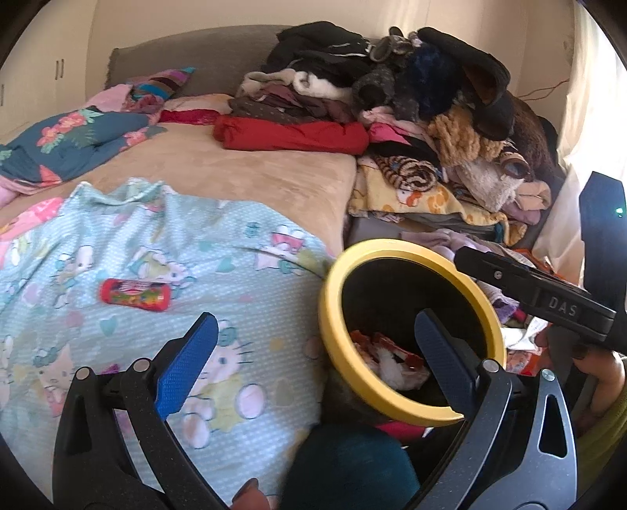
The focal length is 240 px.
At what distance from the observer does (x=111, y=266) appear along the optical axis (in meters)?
0.25

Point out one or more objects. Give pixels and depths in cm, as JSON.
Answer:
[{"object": "red tube", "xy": [135, 294], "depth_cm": 21.4}, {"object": "light blue cartoon sheet", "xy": [118, 243], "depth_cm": 27.4}]

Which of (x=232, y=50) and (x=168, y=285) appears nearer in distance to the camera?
(x=168, y=285)

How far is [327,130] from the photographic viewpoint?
74.8cm

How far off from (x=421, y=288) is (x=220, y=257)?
1.050 ft

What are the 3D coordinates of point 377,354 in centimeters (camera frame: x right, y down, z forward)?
(11.9, 19.3, 40.2)

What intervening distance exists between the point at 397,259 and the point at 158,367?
13.70 inches

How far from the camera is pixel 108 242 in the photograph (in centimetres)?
26.4

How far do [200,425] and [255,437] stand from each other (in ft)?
0.16

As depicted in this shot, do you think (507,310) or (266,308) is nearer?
(266,308)

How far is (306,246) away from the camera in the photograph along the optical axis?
1.153ft

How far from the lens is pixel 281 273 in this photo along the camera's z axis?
0.31 meters

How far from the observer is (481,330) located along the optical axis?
11.09 inches

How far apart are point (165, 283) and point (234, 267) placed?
0.10 m

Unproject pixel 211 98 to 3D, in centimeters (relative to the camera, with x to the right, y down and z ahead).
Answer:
(-57.5, -84.8, 107.5)

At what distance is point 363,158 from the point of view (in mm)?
872

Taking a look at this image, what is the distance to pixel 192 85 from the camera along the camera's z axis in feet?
3.68
